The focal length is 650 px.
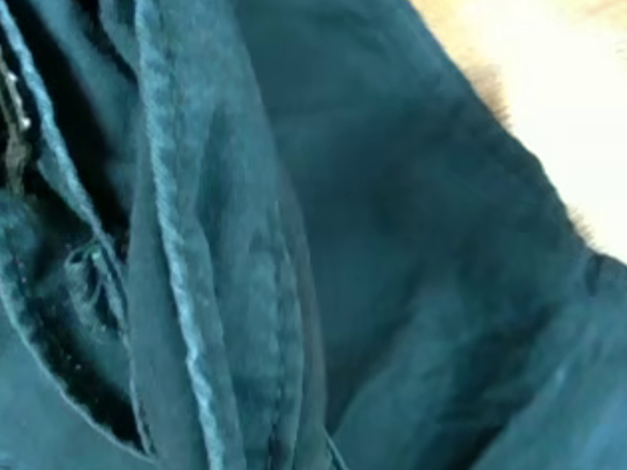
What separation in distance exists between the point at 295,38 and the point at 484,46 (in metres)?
0.082

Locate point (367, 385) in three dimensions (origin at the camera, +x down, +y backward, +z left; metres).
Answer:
(0.057, -0.242, -0.020)

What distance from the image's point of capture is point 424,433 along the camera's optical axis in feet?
0.812

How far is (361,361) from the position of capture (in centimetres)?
24.4

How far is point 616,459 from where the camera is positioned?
0.849 ft

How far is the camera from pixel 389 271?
0.257m

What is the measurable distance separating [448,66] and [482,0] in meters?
0.036

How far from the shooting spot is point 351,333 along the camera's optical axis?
246 millimetres

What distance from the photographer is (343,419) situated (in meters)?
0.235

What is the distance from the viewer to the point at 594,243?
0.281 m

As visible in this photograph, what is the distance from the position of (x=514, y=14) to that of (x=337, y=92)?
0.088 metres

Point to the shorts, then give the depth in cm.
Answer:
(10,214), 21.0 cm

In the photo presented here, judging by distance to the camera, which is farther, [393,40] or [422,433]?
[393,40]

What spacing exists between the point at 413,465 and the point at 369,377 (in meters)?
0.037

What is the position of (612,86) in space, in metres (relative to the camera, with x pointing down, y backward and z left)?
(-0.063, -0.294, -0.127)

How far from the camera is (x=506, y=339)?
0.859ft
